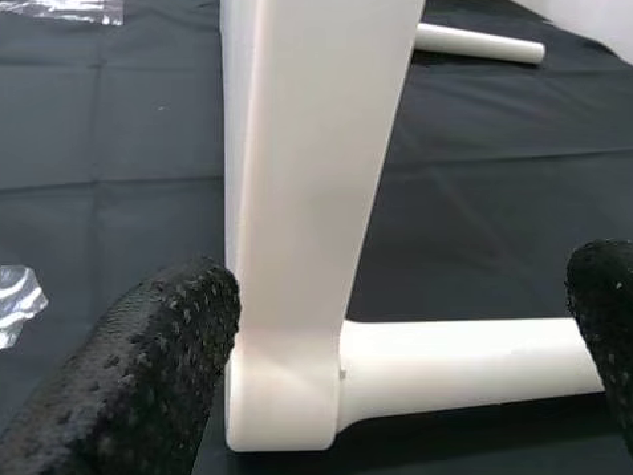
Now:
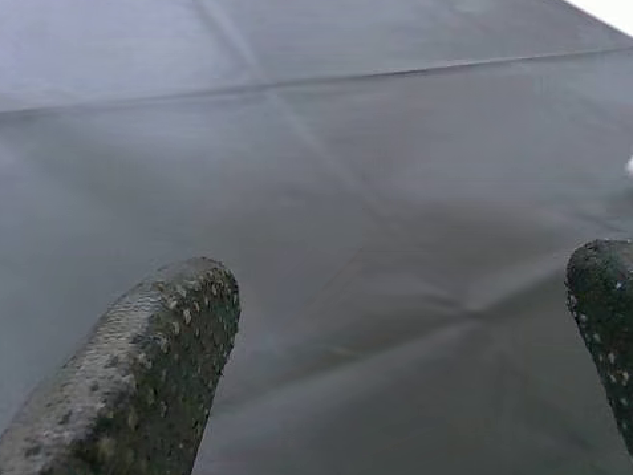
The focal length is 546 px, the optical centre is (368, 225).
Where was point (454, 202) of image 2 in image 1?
hidden
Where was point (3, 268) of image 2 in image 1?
hidden
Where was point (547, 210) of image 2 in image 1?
out of view
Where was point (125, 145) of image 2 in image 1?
hidden
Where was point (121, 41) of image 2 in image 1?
hidden
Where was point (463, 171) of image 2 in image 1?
hidden
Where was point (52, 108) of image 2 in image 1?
hidden
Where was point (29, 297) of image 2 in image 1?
hidden
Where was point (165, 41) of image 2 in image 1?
hidden
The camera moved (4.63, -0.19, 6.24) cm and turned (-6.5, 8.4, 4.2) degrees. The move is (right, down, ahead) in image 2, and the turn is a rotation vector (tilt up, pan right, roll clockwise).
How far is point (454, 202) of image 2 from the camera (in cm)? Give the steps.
In image 1: hidden, so can't triangulate
Depth by eye ≈ 30.8 cm
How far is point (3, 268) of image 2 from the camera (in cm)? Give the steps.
In image 1: hidden, so can't triangulate
Depth by eye ≈ 22.4 cm
